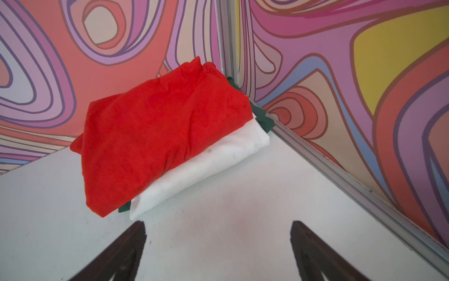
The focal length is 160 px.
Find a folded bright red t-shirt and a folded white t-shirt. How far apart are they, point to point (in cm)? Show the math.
Folded bright red t-shirt: pixel (158, 136), depth: about 21.4 cm
Folded white t-shirt: pixel (206, 165), depth: about 22.5 cm
Difference in the image plane: about 7.6 cm
Depth difference = 22.5 - 21.4 = 1.1 cm
Distance = sqrt(difference in the image plane^2 + depth difference^2) = sqrt(7.6^2 + 1.1^2) = 7.7 cm
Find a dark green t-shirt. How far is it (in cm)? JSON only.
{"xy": [263, 119], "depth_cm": 27.9}
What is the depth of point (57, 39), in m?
0.292
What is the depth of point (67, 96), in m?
0.344
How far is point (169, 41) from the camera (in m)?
0.372
